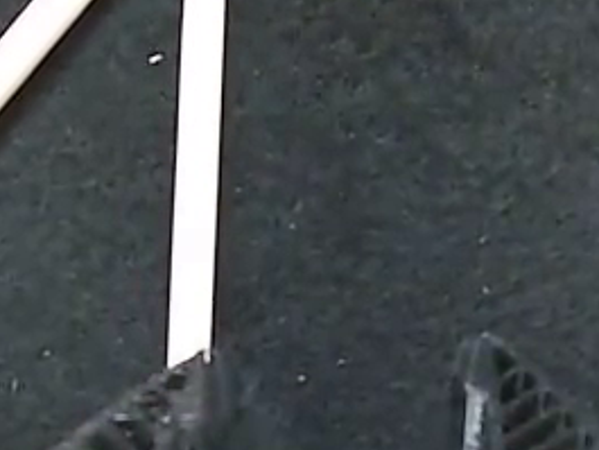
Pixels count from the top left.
range to the spot at pixel (579, 23)	6 inches
distance from the spot at pixel (505, 125) to the spot at pixel (333, 200)	1 inch
the spot at pixel (444, 365) depth from viewpoint	5 inches
the spot at pixel (505, 125) z distance from camera	6 inches
